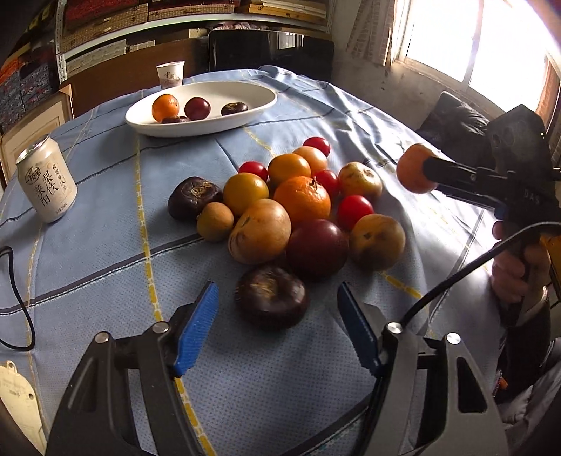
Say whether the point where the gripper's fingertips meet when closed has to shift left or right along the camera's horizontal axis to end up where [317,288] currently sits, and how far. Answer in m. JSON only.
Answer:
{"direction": "right", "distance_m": 0.027}

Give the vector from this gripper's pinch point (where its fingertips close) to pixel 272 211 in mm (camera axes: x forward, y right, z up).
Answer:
(5, -3, 47)

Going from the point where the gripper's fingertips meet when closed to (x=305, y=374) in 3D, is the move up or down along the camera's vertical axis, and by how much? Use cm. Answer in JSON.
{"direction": "down", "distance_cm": 4.5}

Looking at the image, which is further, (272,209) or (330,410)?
(272,209)

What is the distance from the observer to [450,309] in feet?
0.398

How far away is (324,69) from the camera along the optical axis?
128.6 cm

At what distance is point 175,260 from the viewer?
0.481ft

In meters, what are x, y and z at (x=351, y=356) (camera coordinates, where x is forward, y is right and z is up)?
(0.106, 0.043, -0.073)

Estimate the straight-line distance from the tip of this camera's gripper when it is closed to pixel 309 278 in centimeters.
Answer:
2.4

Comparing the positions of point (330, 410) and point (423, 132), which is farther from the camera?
point (423, 132)

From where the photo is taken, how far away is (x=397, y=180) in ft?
0.818

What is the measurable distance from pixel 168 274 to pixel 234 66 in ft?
4.458

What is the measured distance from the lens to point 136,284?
0.422 ft

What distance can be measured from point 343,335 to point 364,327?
51mm

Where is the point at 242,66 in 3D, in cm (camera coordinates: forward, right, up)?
(103.0, -21.4, 101.3)

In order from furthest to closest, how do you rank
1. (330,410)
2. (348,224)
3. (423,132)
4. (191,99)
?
(423,132) > (191,99) > (348,224) > (330,410)

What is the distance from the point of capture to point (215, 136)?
10.40 inches

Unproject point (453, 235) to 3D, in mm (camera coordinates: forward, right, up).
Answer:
(194, 209, -5)

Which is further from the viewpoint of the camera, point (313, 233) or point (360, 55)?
point (360, 55)

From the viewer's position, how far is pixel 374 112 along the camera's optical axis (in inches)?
15.83

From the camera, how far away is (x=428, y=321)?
0.107m

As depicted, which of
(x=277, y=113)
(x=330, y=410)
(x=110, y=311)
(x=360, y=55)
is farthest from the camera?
(x=360, y=55)

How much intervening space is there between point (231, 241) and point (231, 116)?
6.89 inches

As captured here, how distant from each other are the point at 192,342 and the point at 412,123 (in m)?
1.611

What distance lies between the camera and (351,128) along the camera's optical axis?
1.027 ft

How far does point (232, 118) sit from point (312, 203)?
0.165m

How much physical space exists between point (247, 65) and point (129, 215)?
1337 mm
